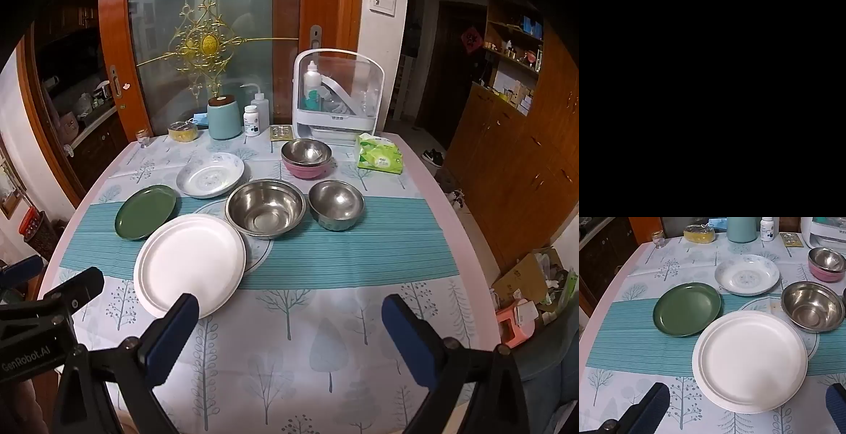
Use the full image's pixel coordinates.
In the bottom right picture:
Which is the far one, the white plate at (750, 361) or the point at (617, 309)?
Answer: The point at (617, 309).
Of the point at (820, 276) and the point at (593, 304), which is a longer way from the camera?
Answer: The point at (593, 304).
Which is more close to camera, the point at (592, 392) or the point at (647, 233)?
Answer: The point at (592, 392).
Please tell me the depth of the point at (661, 347) as seen from the camera.
Answer: 42.5 cm.
